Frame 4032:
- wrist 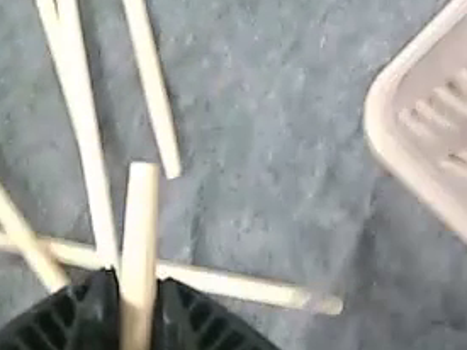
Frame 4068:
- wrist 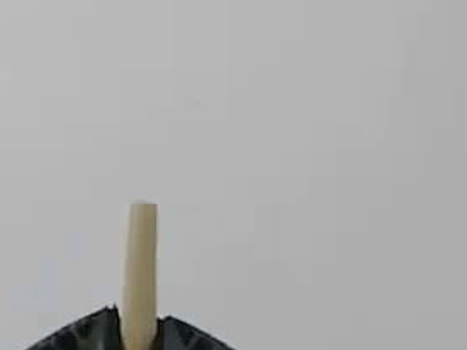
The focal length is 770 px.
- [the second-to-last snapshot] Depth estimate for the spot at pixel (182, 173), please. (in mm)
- Estimated at 229 mm.
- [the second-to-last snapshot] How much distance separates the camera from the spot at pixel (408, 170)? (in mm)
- The camera is 233 mm from the spot at pixel (408, 170).
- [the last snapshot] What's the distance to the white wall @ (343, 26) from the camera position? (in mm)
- Its depth is about 518 mm.
